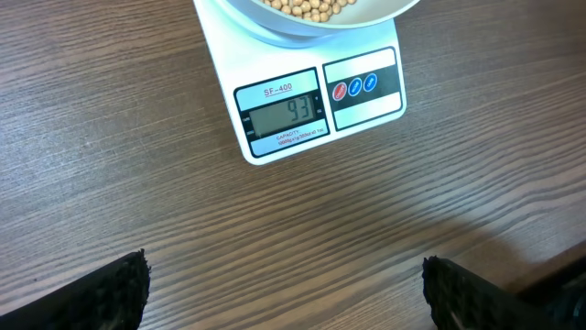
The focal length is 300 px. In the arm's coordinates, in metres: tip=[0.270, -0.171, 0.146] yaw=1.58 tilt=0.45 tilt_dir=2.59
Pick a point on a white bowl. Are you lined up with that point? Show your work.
White bowl: at (304, 27)
Going straight down, the gripper lands at: (245, 191)
Error right in the image ≈ 0.022 m
Error up in the image ≈ 0.100 m
Image right, in the arm's axes = (cos(yaw), sin(yaw)) = (cos(1.58), sin(1.58)) = (-0.009, 1.000)
Image up, in the arm's axes = (-sin(yaw), cos(yaw)) = (-1.000, -0.009)
Move = error right × image right + error up × image up = 0.022 × (-0.009, 1.000) + 0.100 × (-1.000, -0.009) = (-0.100, 0.021) m
Target = tip + move = (0.270, -0.171) + (-0.100, 0.021) = (0.170, -0.150) m
Length of the move = √((-0.100)² + 0.021²) = 0.102 m
Lined up (within 0.02 m)? 0.102 ≥ 0.02, so no
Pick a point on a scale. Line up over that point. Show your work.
Scale: at (314, 88)
Going straight down, the gripper lands at: (245, 191)
Error right in the image ≈ 0.053 m
Error up in the image ≈ 0.084 m
Image right, in the arm's axes = (cos(yaw), sin(yaw)) = (cos(1.58), sin(1.58)) = (-0.009, 1.000)
Image up, in the arm's axes = (-sin(yaw), cos(yaw)) = (-1.000, -0.009)
Move = error right × image right + error up × image up = 0.053 × (-0.009, 1.000) + 0.084 × (-1.000, -0.009) = (-0.084, 0.052) m
Target = tip + move = (0.270, -0.171) + (-0.084, 0.052) = (0.186, -0.119) m
Length of the move = √((-0.084)² + 0.052²) = 0.099 m
Lined up to begin with (within 0.02 m)? 0.099 ≥ 0.02, so no
